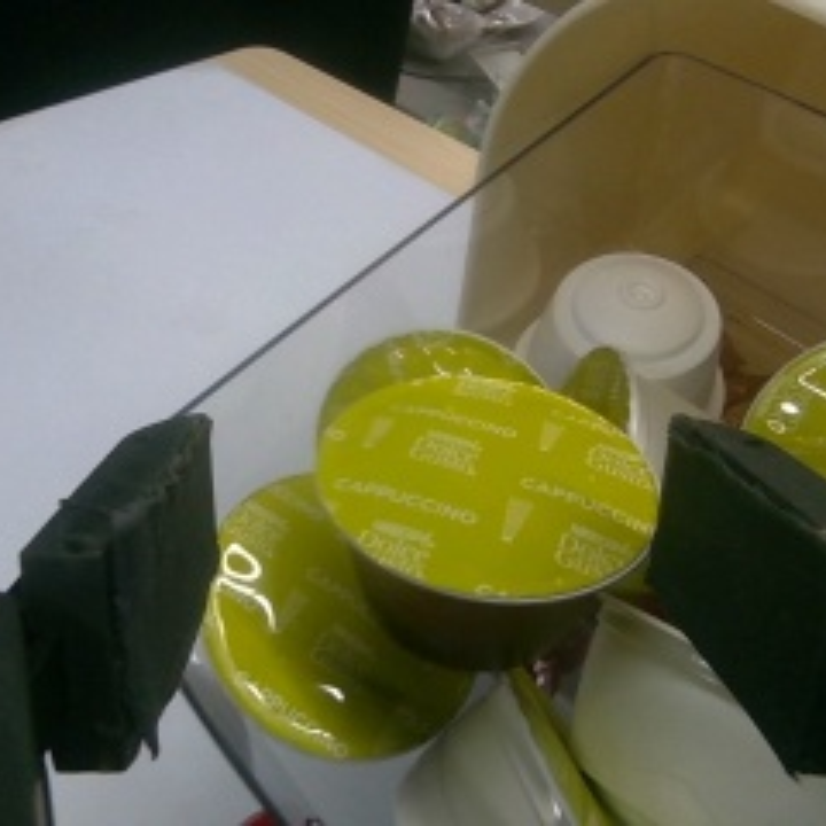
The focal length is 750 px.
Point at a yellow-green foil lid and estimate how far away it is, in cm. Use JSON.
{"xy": [486, 486], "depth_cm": 11.4}
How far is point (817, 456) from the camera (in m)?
0.136
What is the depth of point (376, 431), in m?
0.122
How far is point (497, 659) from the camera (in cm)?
11.8
